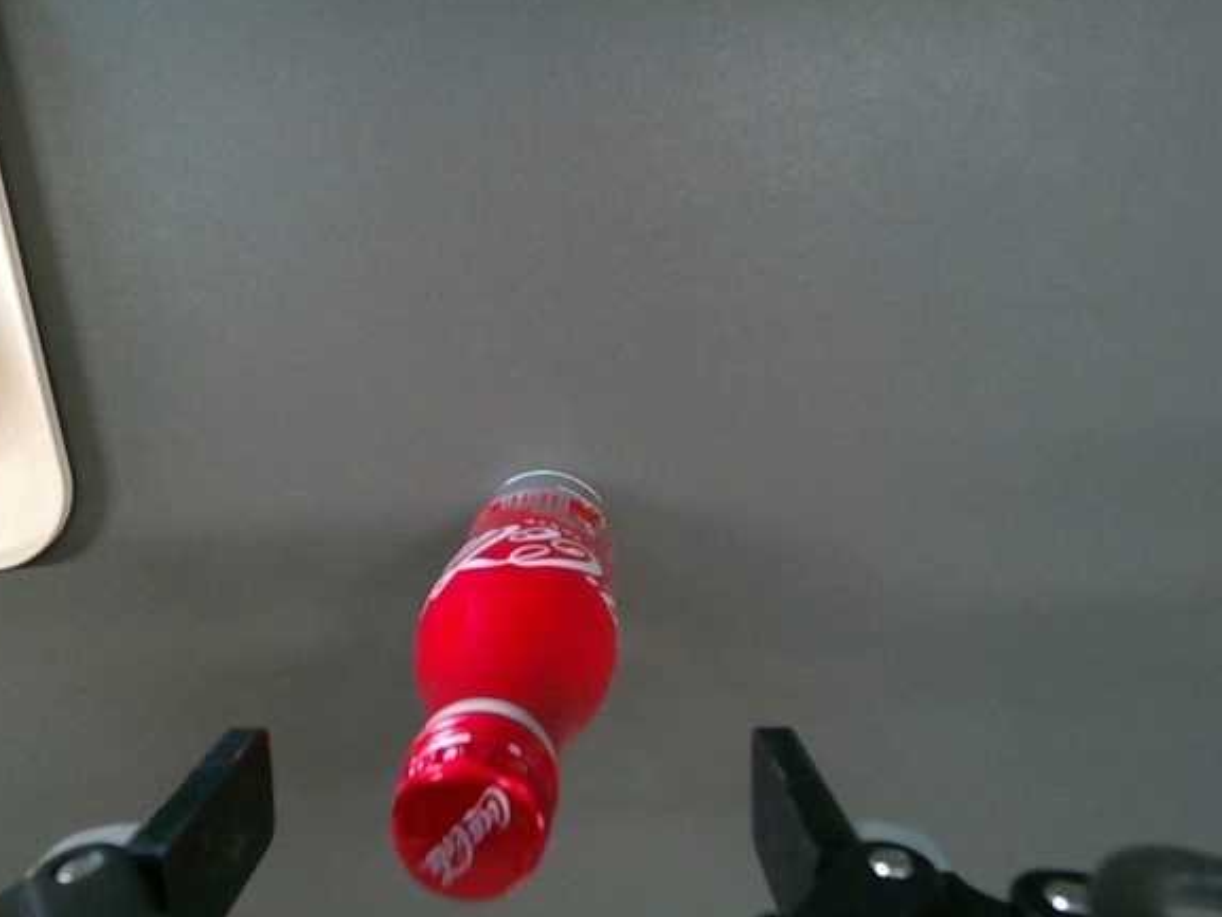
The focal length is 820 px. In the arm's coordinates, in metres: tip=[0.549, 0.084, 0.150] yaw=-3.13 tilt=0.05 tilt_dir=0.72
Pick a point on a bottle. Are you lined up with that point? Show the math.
Bottle: at (513, 632)
Spot straight below the gripper: (502, 743)
Gap right in the image ≈ 0.002 m
Gap up in the image ≈ 0.018 m
Image right, in the arm's axes = (cos(yaw), sin(yaw)) = (cos(-3.13), sin(-3.13)) = (-1.000, -0.012)
Image up, in the arm's axes = (-sin(yaw), cos(yaw)) = (0.012, -1.000)
Move = gap right × image right + gap up × image up = 0.002 × (-1.000, -0.012) + 0.018 × (0.012, -1.000) = (-0.002, -0.018) m
New position = tip + move = (0.549, 0.084) + (-0.002, -0.018) = (0.547, 0.066) m
Distance to move = √((-0.002)² + (-0.018)²) = 0.018 m
Lined up (within 0.02 m)? 0.018 < 0.02, so yes
